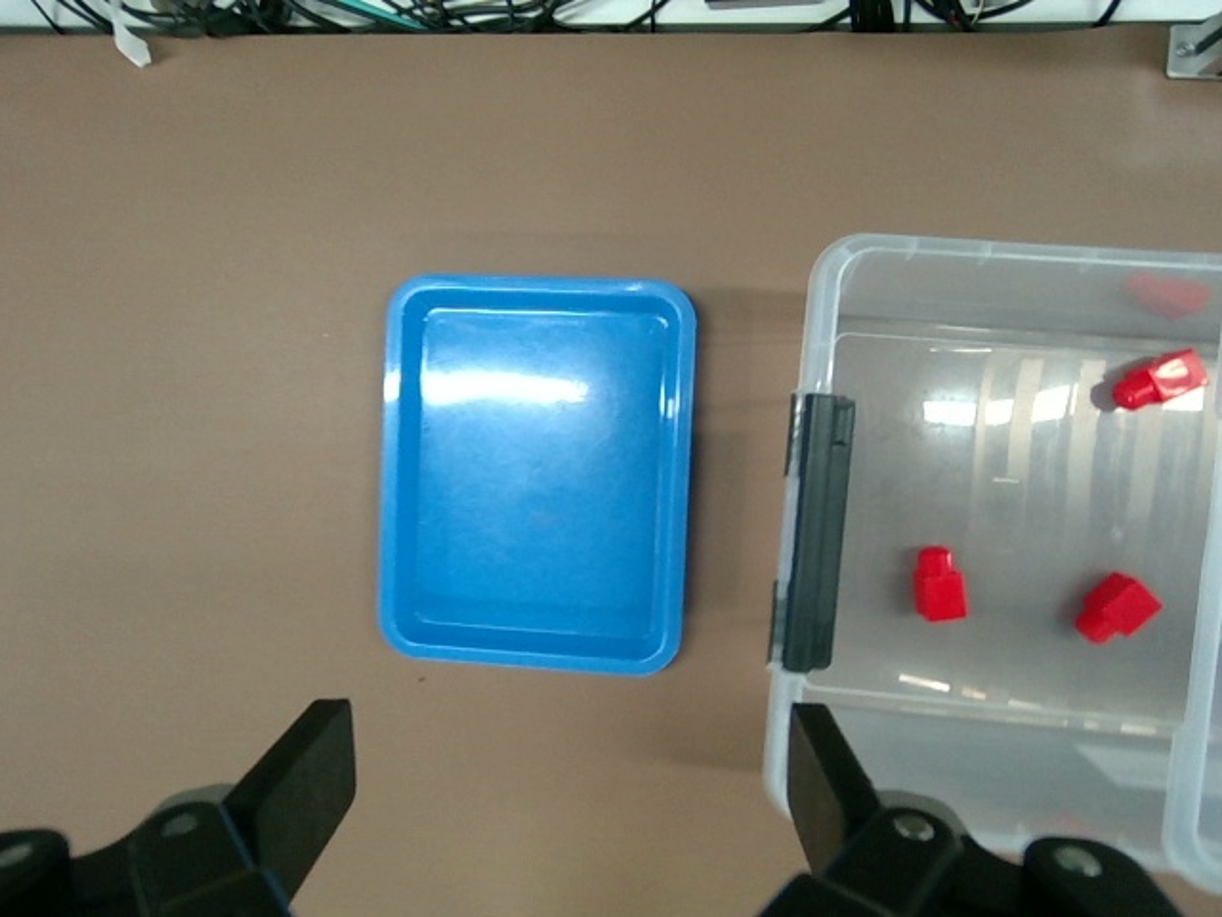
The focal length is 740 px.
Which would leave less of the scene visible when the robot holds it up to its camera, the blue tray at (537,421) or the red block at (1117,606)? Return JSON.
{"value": "the blue tray"}

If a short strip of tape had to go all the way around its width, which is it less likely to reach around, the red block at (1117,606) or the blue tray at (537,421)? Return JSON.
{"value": "the blue tray"}

